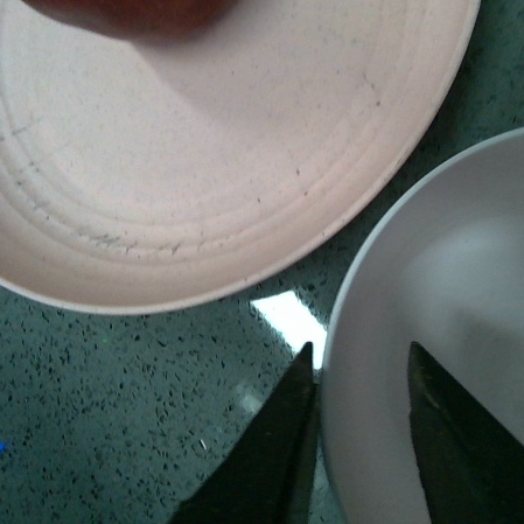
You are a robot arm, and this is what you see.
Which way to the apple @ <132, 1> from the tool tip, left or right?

left

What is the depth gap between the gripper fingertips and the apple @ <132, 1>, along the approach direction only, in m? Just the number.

0.071

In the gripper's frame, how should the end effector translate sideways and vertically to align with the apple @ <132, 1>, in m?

left by 0.059, then up by 0.065

